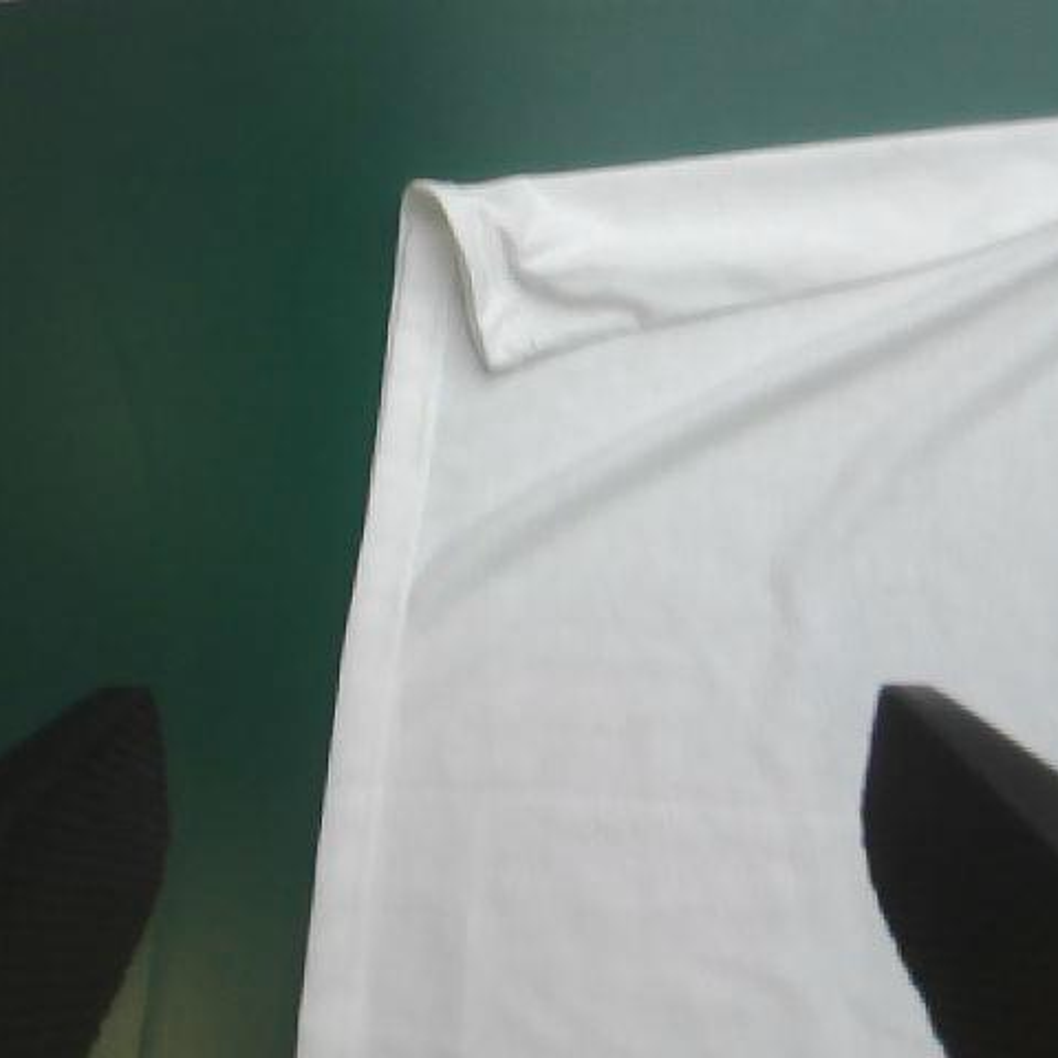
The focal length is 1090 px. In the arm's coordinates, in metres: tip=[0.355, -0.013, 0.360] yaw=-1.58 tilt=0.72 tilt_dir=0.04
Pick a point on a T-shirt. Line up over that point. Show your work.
T-shirt: at (763, 435)
Where the gripper would land: (562, 840)
Error right in the picture ≈ 0.084 m
Error up in the picture ≈ 0.145 m
Picture right, in the arm's axes = (cos(yaw), sin(yaw)) = (cos(-1.58), sin(-1.58)) = (-0.009, -1.000)
Picture up, in the arm's axes = (-sin(yaw), cos(yaw)) = (1.000, -0.009)
Move = error right × picture right + error up × picture up = 0.084 × (-0.009, -1.000) + 0.145 × (1.000, -0.009) = (0.144, -0.085) m
Goal = tip + move = (0.355, -0.013) + (0.144, -0.085) = (0.499, -0.098) m
Distance to move = √(0.144² + (-0.085)²) = 0.167 m
Lined up before moving (within 0.02 m)? 0.167 ≥ 0.02, so no
